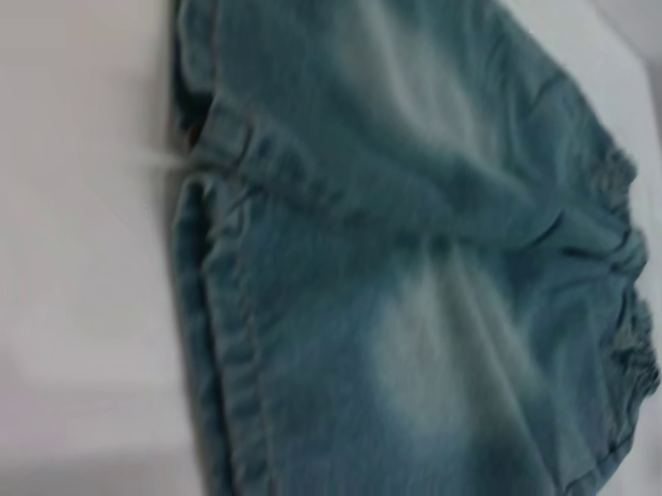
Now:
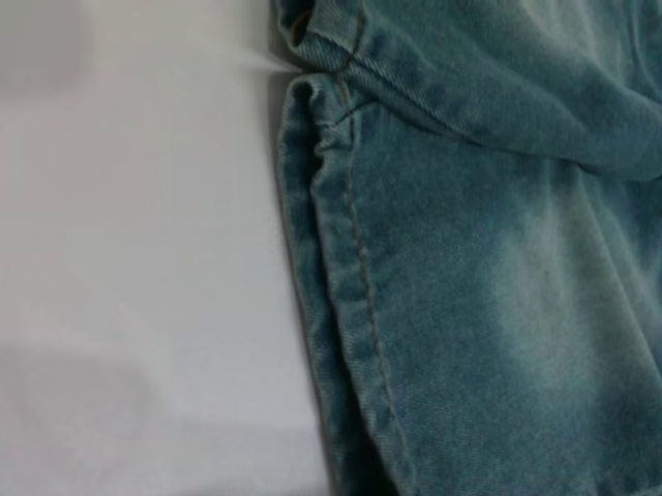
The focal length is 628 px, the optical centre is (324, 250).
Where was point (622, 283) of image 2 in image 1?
[493, 339]
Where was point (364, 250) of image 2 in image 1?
[251, 318]
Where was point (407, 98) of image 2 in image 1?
[291, 188]
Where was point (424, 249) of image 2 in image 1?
[308, 316]
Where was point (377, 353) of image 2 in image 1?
[258, 411]
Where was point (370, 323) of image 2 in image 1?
[254, 383]
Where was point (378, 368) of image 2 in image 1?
[258, 424]
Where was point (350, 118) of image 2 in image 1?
[240, 206]
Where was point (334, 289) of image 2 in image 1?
[220, 355]
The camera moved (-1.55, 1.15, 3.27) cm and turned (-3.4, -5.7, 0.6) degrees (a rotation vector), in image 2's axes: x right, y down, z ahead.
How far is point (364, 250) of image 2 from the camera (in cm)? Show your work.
Same point in image 1: (251, 318)
Lens distortion: small
With the camera's turn undone = (251, 318) rotated by (3.4, 5.7, -0.6) degrees = (315, 281)
Shift in x = 315 - 364 = -49 px
Pixels from centre = 315 - 324 = -9 px
Depth = (focal length * move right - pixels from centre * move ahead) / shift = (628 * (-1.55) - (-9) * 3.27) / (-49) = (-973.4 - (-29.43)) / (-49) = -943.97 / (-49) = 19.3 cm
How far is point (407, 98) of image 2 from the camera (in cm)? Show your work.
Same point in image 1: (291, 188)
Lens distortion: small
With the camera's turn undone = (291, 188) rotated by (3.4, 5.7, -0.6) degrees = (353, 150)
Shift in x = 353 - 407 = -54 px
Pixels from centre = 353 - 324 = 29 px
Depth = (focal length * move right - pixels from centre * move ahead) / shift = (628 * (-1.55) - 29 * 3.27) / (-54) = (-973.4 - 94.83) / (-54) = -1068.23 / (-54) = 19.8 cm
